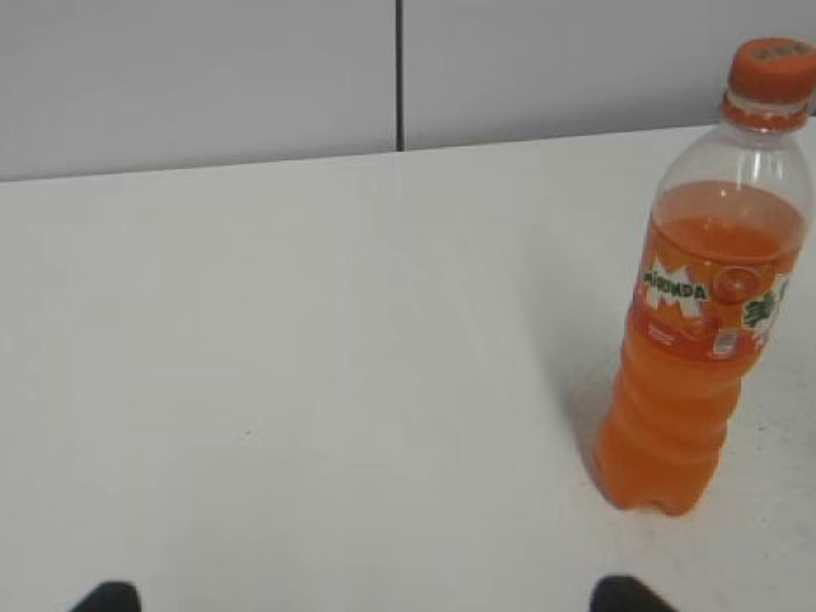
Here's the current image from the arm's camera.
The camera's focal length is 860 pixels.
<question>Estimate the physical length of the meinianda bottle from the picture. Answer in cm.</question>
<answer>23 cm.</answer>
